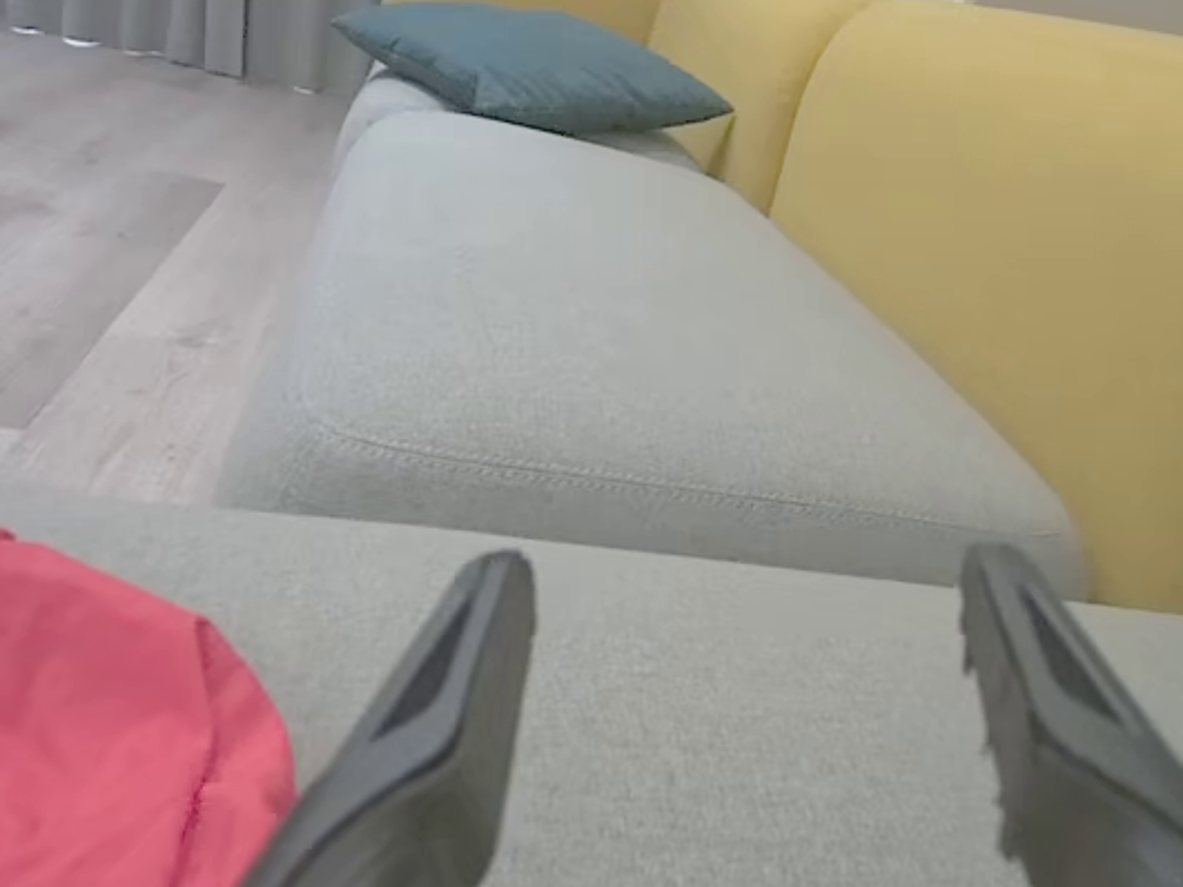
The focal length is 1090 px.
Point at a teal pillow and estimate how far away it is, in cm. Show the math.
Pixel: (526, 67)
Edge pixels: (336, 28), (727, 106)
Apparent size = sqrt((727 - 336)^2 + (106 - 28)^2) = 399 px
Physical size: about 64.2 cm
Depth = focal length * physical size / apparent size = 1090 * 64.2 / 399 = 175.4 cm
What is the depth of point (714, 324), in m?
0.840
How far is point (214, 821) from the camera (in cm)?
23.2
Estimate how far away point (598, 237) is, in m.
0.996
